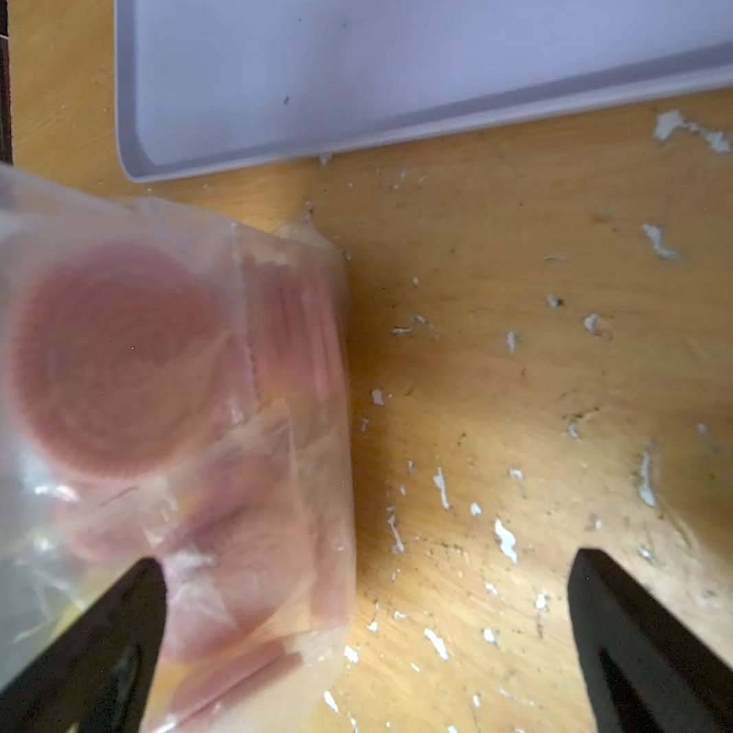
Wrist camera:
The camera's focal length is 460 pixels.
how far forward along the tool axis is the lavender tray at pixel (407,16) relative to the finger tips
0.113 m

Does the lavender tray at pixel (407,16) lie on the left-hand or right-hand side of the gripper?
Right

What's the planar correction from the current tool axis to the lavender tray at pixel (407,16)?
Right 0.014 m / up 0.103 m

